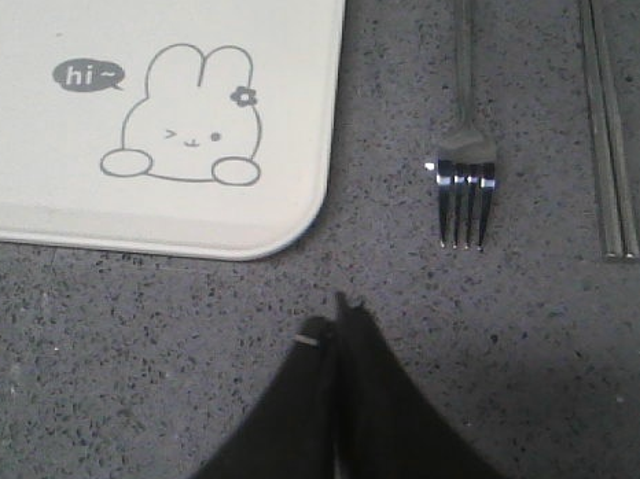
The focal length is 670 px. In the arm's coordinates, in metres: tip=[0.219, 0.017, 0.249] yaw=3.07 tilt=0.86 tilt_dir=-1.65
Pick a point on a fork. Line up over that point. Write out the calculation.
Fork: at (466, 148)
Spot straight below the gripper: (343, 459)
Gap right in the image ≈ 0.056 m
Gap up in the image ≈ 0.120 m
Image right, in the arm's axes = (cos(yaw), sin(yaw)) = (cos(3.07), sin(3.07)) = (-0.997, 0.072)
Image up, in the arm's axes = (-sin(yaw), cos(yaw)) = (-0.072, -0.997)
Move = gap right × image right + gap up × image up = 0.056 × (-0.997, 0.072) + 0.120 × (-0.072, -0.997) = (-0.064, -0.116) m
Target = tip + move = (0.219, 0.017) + (-0.064, -0.116) = (0.155, -0.099) m
Length of the move = √((-0.064)² + (-0.116)²) = 0.132 m
Lined up to begin with (within 0.02 m)? 0.132 ≥ 0.02, so no
